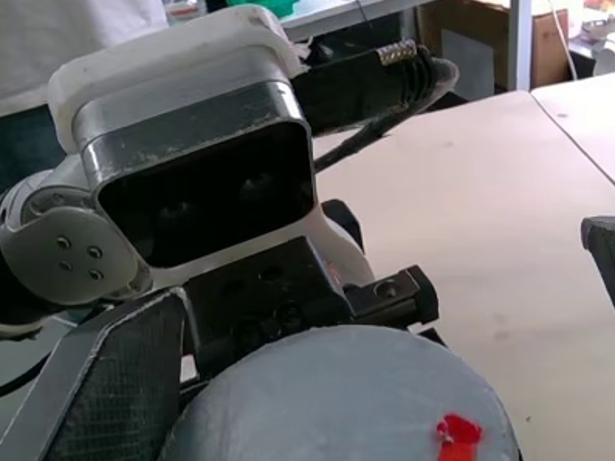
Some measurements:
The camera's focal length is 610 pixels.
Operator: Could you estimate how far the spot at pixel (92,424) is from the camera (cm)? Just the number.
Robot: 7
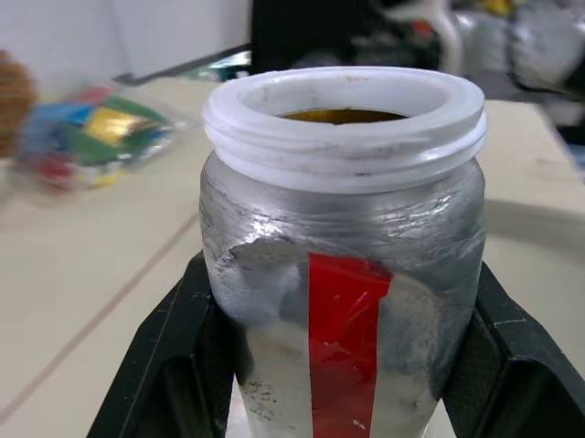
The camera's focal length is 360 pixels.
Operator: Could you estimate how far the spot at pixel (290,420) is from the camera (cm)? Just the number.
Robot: 7
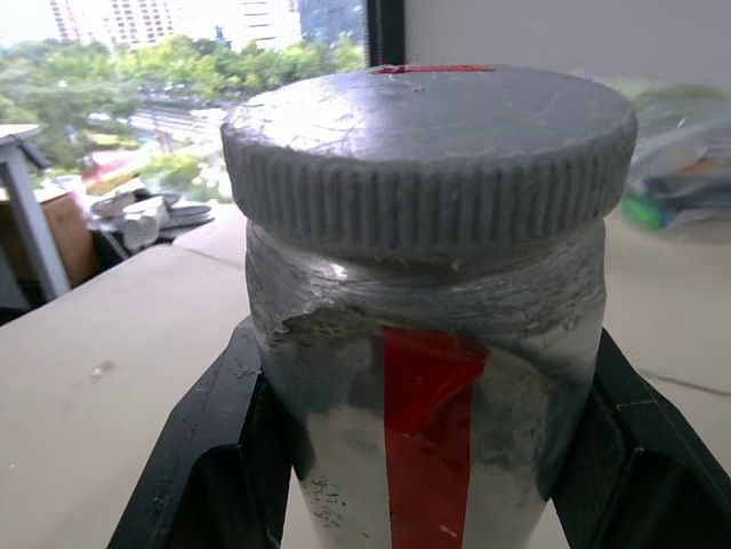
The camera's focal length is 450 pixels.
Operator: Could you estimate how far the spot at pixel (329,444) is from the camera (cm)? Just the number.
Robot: 6
